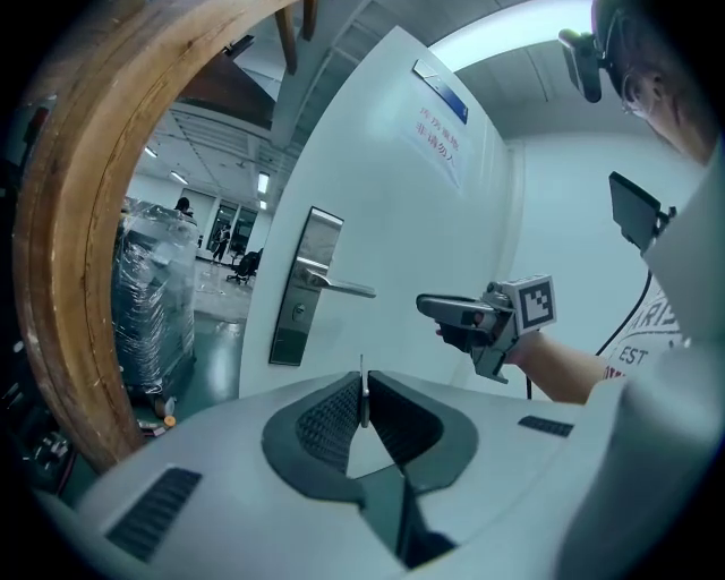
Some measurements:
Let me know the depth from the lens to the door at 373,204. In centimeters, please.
36.2 centimeters, roughly.

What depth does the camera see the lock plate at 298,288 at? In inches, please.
12.5 inches from the camera.

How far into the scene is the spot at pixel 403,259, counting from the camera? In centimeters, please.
44.1 centimeters.

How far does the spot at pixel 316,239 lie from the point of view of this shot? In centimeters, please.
Estimated at 31.1 centimeters.

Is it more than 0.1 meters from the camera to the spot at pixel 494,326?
Yes.

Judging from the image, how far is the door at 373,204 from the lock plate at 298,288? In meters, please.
Best guess: 0.245 meters.

